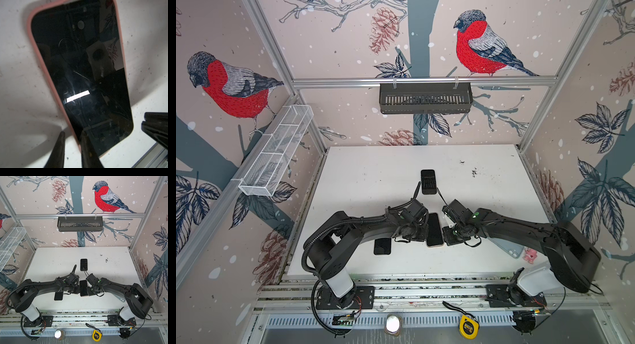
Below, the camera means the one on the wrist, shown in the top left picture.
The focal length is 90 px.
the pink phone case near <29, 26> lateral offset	Left: 28 mm
